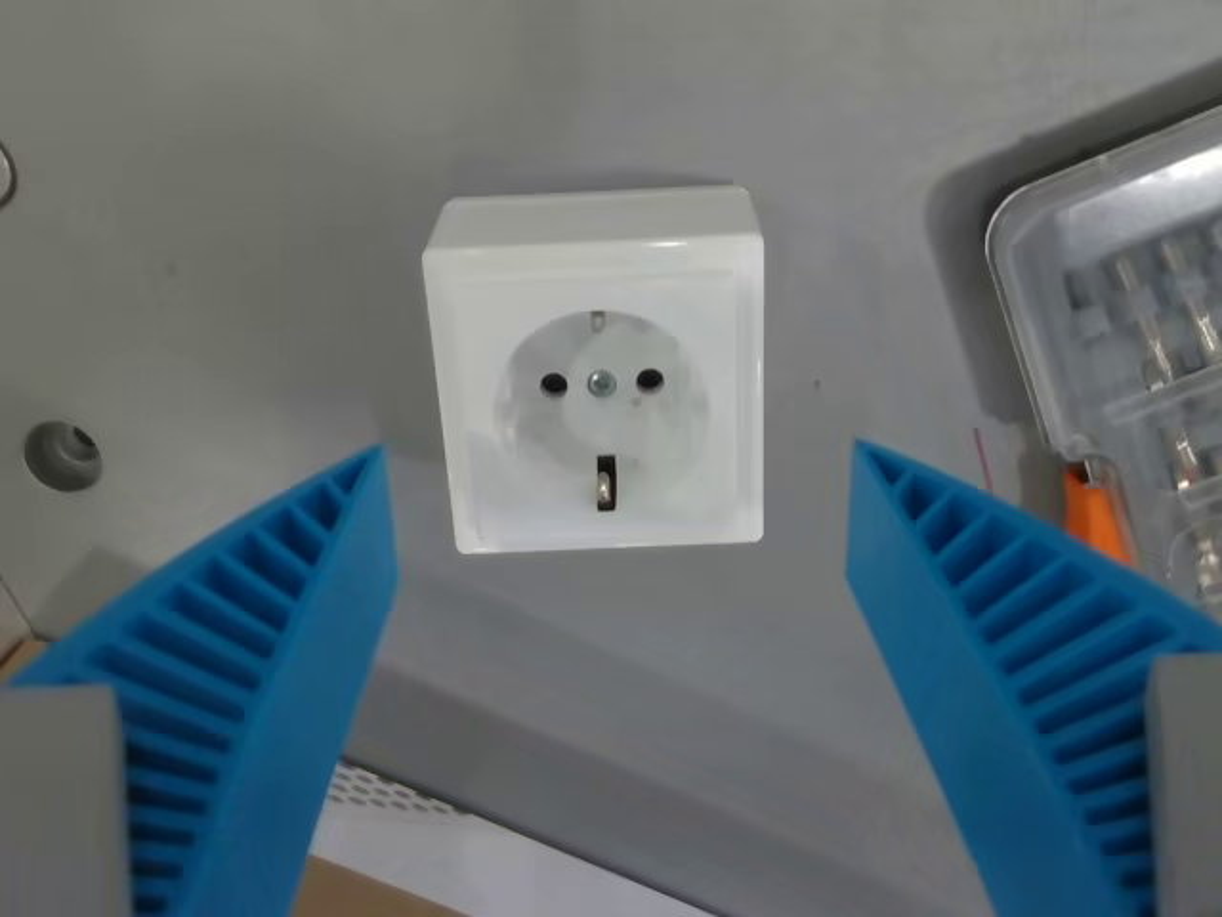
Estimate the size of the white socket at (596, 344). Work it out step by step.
True size ≈ 7.1 cm
Edge pixels: (590, 196), (606, 547)
Size in pixels = sqrt((606 - 590)^2 + (547 - 196)^2) = 351 px
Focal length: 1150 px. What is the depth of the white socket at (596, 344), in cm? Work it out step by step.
Distance = focal length * true size / size in pixels = 1150 * 7.1 / 351 = 23.3 cm
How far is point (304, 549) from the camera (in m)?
0.130
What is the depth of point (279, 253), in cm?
25.1
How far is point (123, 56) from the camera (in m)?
0.235
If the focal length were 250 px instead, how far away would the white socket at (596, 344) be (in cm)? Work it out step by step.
Distance = focal length * true size / size in pixels = 250 * 7.1 / 351 = 5.1 cm
